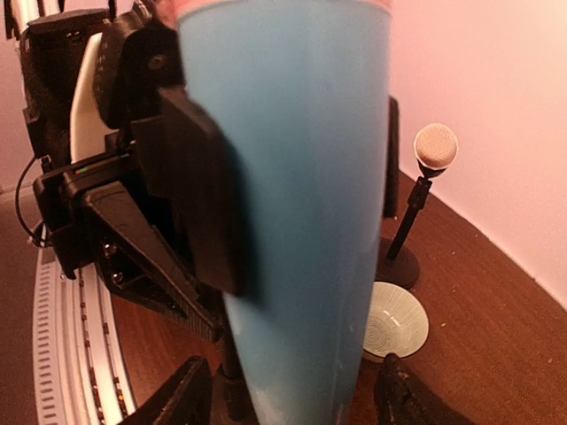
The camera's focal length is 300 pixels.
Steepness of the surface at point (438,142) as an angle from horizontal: 66°
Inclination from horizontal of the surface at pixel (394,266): 5°
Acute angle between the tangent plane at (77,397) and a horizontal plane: 0°
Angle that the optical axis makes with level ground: 38°
